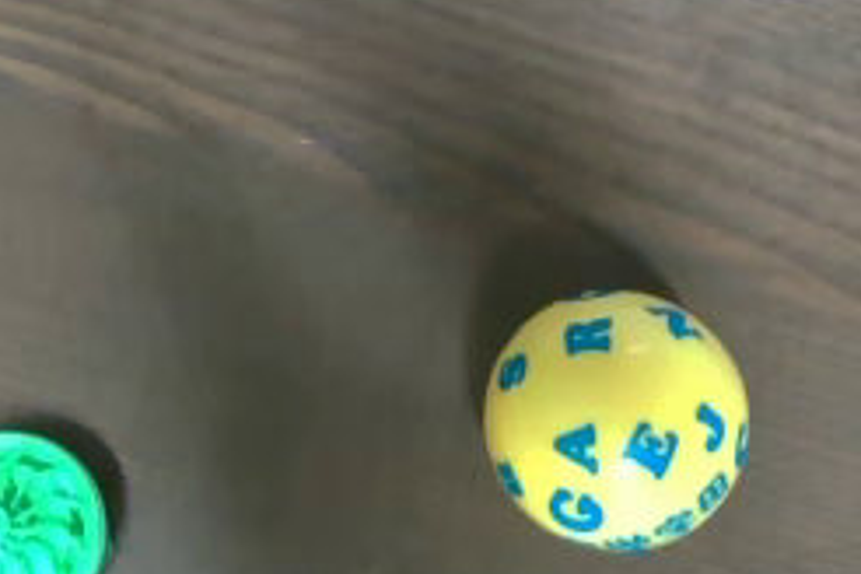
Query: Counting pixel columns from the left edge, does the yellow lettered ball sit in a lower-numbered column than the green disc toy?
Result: no
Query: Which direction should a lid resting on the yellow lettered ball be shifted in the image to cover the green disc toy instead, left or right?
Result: left
